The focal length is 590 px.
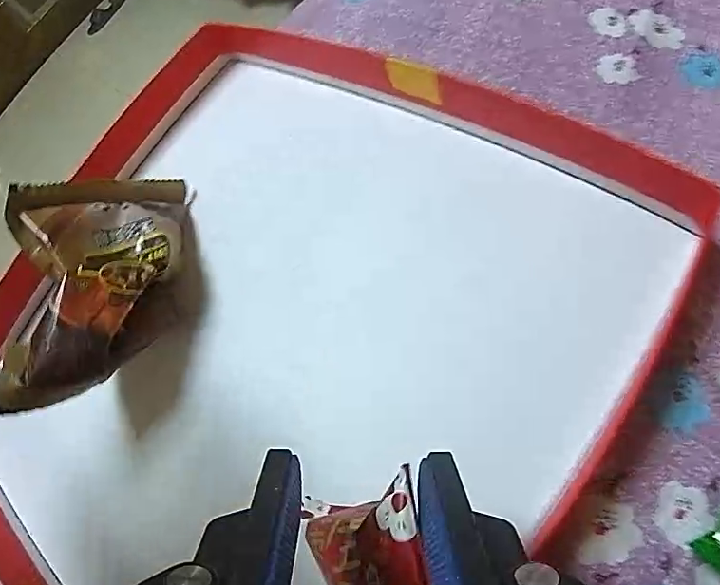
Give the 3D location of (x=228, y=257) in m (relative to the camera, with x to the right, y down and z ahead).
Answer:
(-0.055, -0.015, 0.241)

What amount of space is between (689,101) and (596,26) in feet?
0.194

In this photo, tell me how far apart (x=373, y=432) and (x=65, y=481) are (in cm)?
14.5

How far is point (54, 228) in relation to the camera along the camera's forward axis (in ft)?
0.668

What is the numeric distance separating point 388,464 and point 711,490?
0.103 m

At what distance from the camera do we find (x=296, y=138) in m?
0.256

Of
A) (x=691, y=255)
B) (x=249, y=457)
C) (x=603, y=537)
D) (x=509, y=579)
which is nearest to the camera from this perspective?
(x=509, y=579)

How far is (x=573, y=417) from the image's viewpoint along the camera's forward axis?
0.168 metres

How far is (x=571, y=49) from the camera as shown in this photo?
230mm

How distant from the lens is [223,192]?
0.849 feet

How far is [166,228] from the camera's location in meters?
0.228

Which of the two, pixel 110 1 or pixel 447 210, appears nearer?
pixel 447 210

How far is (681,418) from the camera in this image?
15.7 cm

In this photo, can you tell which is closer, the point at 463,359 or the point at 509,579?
the point at 509,579

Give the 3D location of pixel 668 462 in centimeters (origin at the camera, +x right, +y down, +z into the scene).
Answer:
(9.3, 5.0, 15.3)

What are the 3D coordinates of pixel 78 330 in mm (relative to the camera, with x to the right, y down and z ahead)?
(-101, 13, 192)

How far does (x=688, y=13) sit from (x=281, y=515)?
26.0cm

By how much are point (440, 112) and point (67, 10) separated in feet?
10.017

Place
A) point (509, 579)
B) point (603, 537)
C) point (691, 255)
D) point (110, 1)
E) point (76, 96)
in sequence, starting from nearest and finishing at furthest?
point (509, 579)
point (603, 537)
point (691, 255)
point (76, 96)
point (110, 1)

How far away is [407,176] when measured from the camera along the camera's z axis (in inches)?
8.86

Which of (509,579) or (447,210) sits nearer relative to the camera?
(509,579)

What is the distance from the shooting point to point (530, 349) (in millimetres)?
181

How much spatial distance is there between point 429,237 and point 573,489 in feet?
0.345
